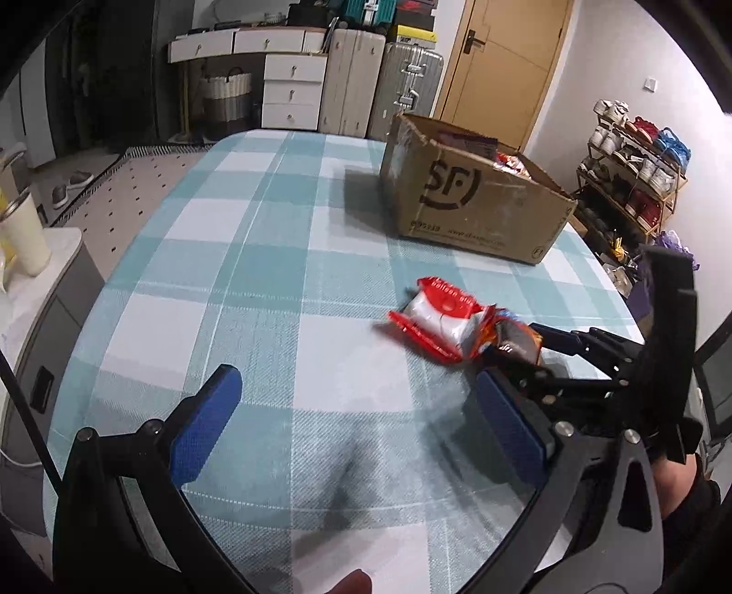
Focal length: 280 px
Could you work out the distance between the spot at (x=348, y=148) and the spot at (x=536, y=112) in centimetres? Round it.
281
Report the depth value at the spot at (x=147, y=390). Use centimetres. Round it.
16
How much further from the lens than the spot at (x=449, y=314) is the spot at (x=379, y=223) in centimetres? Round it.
12
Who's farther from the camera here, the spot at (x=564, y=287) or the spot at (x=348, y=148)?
spot at (x=348, y=148)
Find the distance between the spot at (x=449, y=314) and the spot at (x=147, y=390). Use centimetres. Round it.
25
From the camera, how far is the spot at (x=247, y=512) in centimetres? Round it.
12
